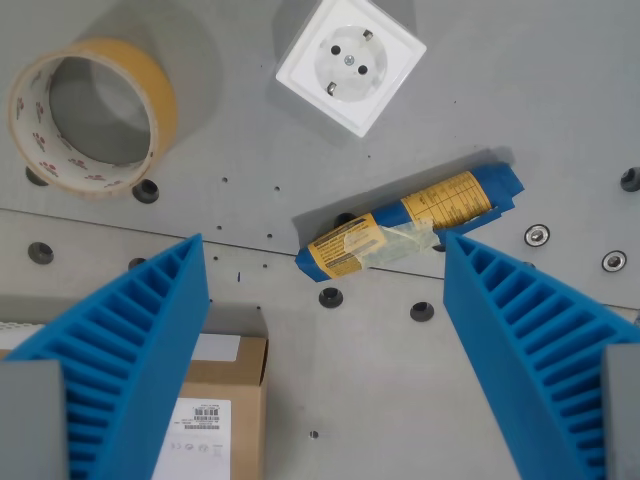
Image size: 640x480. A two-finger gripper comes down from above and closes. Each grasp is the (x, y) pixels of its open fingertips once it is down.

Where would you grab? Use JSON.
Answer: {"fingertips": [[127, 147], [159, 185]]}

